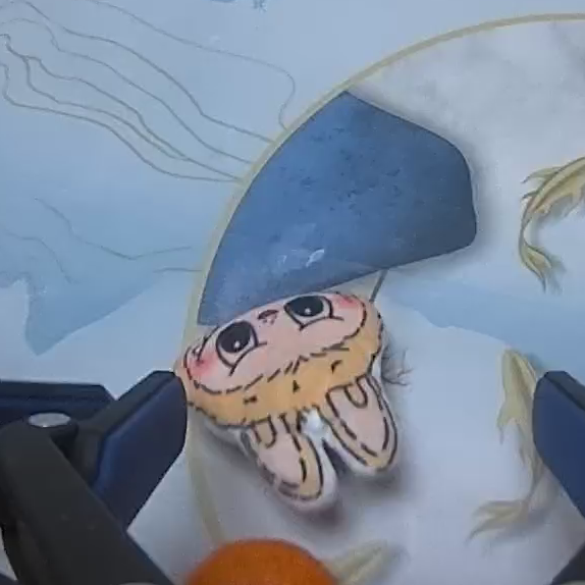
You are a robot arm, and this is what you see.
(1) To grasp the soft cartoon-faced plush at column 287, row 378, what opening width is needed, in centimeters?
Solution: 3.9 cm
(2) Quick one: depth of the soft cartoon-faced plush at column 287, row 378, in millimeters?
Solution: 167 mm
